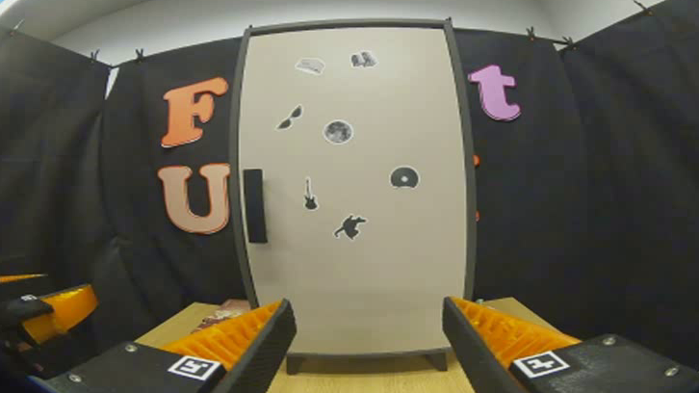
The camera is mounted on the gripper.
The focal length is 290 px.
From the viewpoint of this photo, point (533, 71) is 91.4 centimeters away.
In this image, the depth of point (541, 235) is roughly 95.2 centimeters.
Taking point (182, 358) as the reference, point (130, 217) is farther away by 90.7 centimeters.
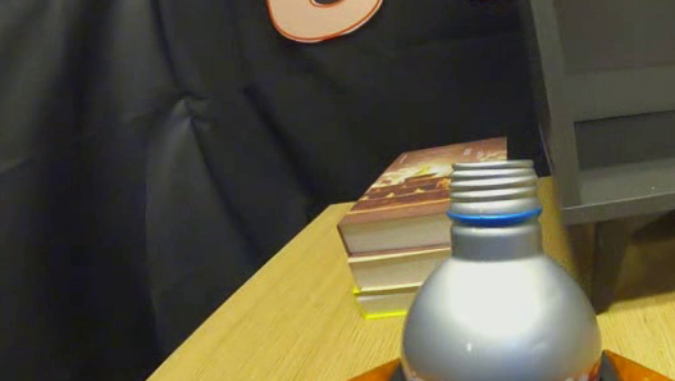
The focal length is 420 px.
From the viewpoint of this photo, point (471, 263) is 11.4 centimeters away.
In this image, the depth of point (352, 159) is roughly 88.7 centimeters.
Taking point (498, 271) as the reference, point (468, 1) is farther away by 54.4 centimeters.
